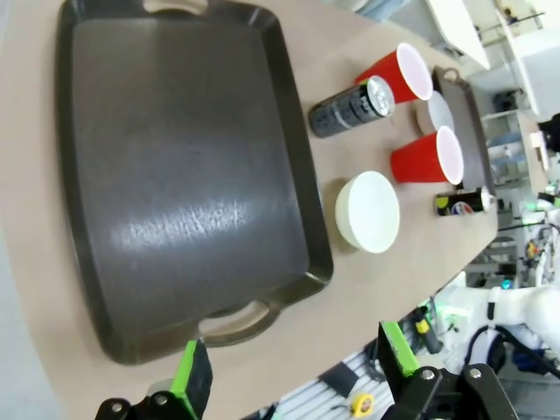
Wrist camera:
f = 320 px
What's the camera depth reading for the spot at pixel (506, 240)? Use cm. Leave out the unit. 165.8
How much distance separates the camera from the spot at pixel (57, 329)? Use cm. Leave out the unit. 23.8
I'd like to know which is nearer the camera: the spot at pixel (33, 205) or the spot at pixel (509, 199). spot at pixel (33, 205)
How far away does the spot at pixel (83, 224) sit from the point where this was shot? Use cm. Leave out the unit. 26.1
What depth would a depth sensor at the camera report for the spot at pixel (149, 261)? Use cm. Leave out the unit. 29.7
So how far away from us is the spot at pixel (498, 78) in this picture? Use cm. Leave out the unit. 303.5
